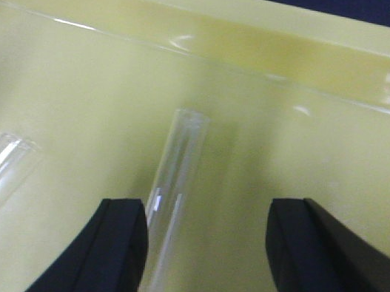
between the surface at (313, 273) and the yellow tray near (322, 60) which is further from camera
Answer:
The yellow tray near (322, 60).
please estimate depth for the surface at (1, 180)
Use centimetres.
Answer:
20.2 centimetres.
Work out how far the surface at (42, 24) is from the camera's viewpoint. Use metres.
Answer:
0.227 metres.
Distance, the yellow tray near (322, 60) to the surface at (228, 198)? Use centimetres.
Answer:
7.8 centimetres.
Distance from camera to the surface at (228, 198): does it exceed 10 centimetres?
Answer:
Yes.
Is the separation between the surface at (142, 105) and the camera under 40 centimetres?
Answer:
Yes.
